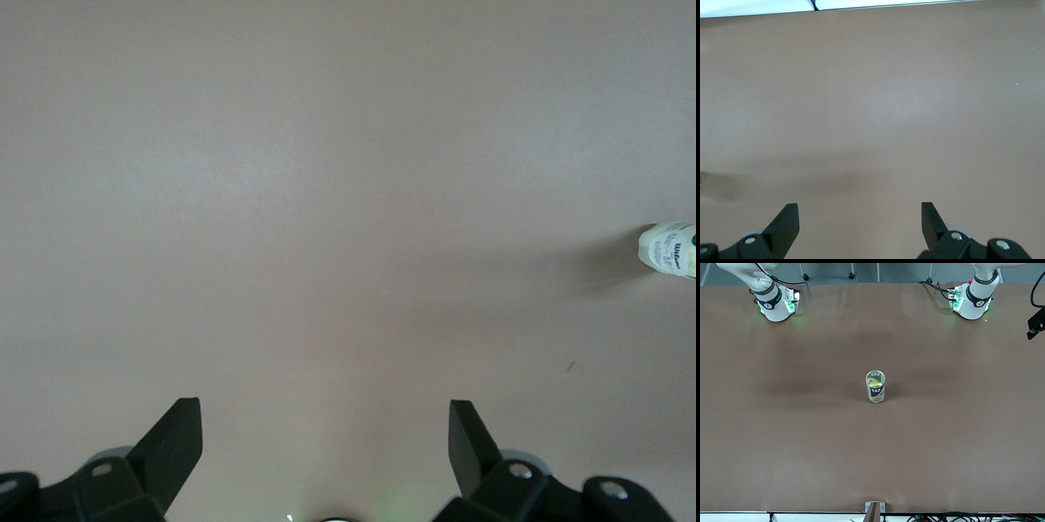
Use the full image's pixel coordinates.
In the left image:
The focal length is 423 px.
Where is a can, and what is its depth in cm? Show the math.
Location: (670, 247)
Endpoints: (666, 223), (666, 273)
Span in pixels = 273 - 223 = 50 px
True span ≈ 7.2 cm
Distance = focal length * true span / span in pixels = 423 * 7.2 / 50 = 60.9 cm
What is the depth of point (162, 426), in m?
0.131
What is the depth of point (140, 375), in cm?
67.3
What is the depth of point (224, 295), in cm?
65.2
